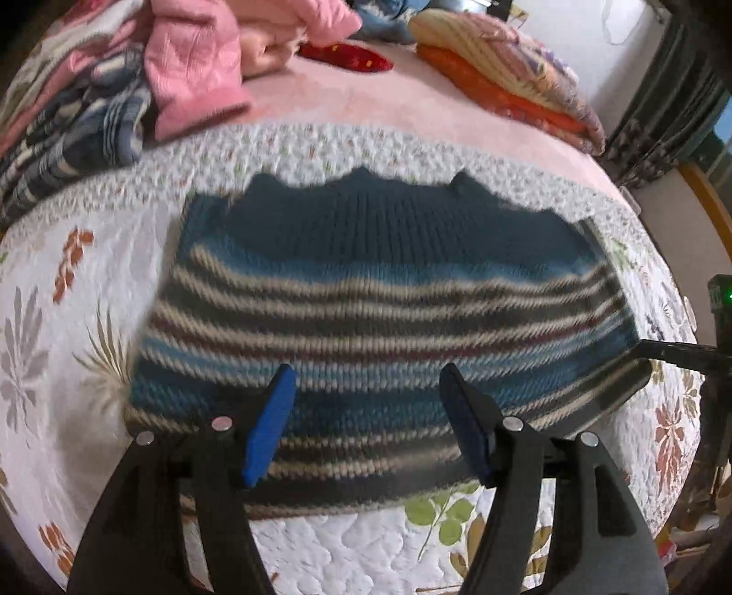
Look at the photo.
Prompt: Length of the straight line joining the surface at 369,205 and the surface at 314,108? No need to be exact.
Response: 27cm

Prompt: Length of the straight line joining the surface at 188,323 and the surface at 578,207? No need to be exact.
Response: 59cm

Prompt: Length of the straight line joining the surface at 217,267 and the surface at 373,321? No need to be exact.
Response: 12cm

